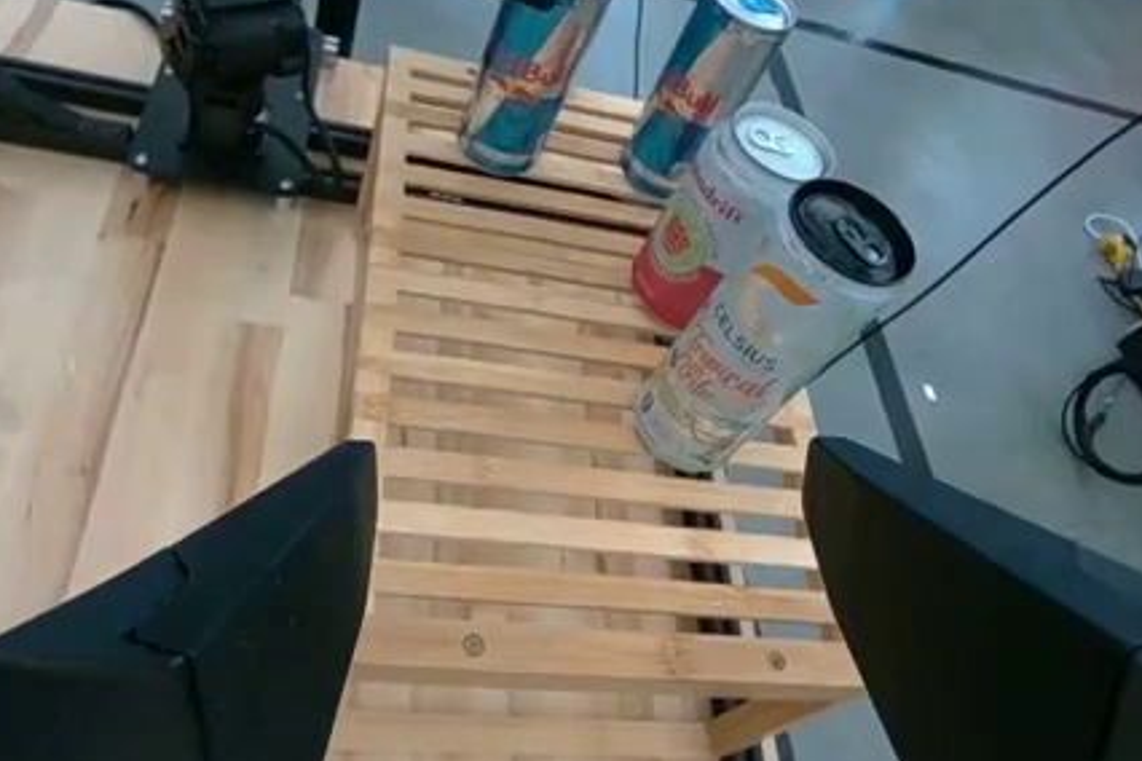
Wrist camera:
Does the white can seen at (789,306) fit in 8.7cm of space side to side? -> Yes
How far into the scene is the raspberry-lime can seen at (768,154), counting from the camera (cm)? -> 41.8cm
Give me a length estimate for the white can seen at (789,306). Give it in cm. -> 15.8cm
